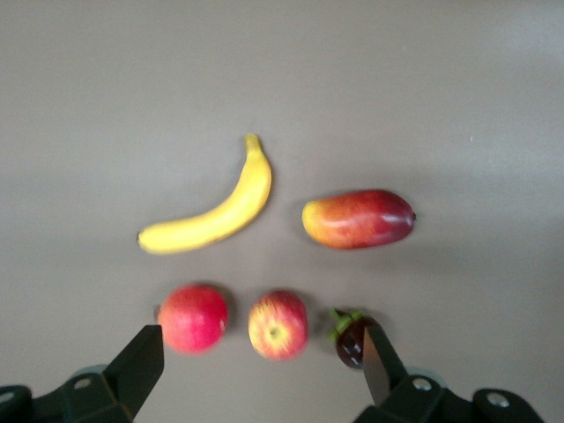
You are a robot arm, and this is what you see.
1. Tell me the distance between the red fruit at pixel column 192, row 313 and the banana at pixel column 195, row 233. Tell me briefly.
Close to 9.0cm.
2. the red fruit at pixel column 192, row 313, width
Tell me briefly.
About 7.7cm, judging by the image.
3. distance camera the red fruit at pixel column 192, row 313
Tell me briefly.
Around 37.8cm.
